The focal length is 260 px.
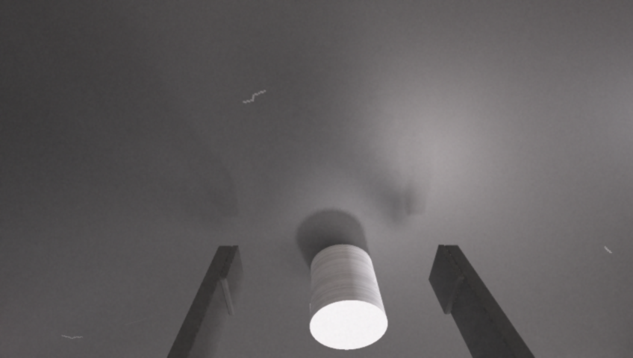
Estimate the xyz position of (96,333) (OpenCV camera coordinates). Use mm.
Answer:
(-127, 89, 150)

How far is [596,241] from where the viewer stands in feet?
0.401

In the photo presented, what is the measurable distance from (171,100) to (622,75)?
6.15 inches

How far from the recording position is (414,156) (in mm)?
102

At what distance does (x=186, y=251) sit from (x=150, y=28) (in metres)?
0.092

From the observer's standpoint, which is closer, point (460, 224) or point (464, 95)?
point (464, 95)

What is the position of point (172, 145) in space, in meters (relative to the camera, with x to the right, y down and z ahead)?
(-0.055, -0.013, 0.099)

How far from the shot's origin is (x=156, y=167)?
103mm

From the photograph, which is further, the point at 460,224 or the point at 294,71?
the point at 460,224

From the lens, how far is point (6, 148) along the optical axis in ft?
0.324

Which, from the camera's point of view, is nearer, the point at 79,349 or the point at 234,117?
the point at 234,117

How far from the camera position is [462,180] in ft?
0.350

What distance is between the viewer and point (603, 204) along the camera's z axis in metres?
0.113

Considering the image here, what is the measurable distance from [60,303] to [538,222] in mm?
243

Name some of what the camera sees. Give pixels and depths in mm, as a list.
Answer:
- cylinder [345, 299]: 95 mm

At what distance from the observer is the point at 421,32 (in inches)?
3.24

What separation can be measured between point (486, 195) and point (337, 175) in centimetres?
6.4

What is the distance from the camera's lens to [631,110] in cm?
9.4
